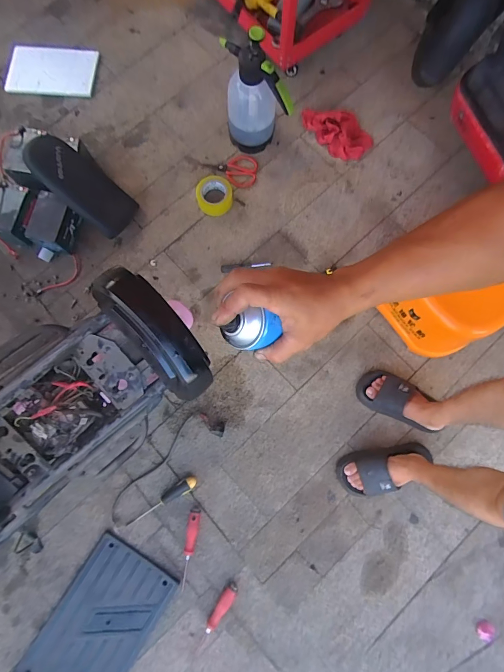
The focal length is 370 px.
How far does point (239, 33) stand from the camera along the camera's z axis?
1.210 meters

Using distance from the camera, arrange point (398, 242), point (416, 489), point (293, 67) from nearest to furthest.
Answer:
point (398, 242) → point (416, 489) → point (293, 67)

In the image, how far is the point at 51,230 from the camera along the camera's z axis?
3.414 feet

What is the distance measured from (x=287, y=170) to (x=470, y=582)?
1270mm

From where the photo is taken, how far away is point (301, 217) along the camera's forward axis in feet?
3.711

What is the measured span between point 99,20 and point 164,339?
53.23 inches

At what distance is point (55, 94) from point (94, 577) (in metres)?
1.427

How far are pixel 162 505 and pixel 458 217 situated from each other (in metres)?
0.983

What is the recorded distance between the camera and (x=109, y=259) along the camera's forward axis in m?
1.079

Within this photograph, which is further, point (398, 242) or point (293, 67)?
point (293, 67)

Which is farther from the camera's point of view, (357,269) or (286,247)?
(286,247)

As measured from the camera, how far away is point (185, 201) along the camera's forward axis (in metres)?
1.137

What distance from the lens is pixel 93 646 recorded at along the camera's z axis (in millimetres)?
940

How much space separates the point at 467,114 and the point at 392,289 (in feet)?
2.958

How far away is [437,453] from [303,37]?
1275mm

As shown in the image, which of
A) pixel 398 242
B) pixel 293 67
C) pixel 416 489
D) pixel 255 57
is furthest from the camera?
pixel 293 67

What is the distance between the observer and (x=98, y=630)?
0.948 m

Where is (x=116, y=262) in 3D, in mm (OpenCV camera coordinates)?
(-401, -218, 1091)

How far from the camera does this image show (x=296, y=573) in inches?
38.21

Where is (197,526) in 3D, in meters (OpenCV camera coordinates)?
(-0.143, 0.504, 0.975)

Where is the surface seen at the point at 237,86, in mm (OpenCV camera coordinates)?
(-38, -672, 992)

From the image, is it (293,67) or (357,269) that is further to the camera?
(293,67)

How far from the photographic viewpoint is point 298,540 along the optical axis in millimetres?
988
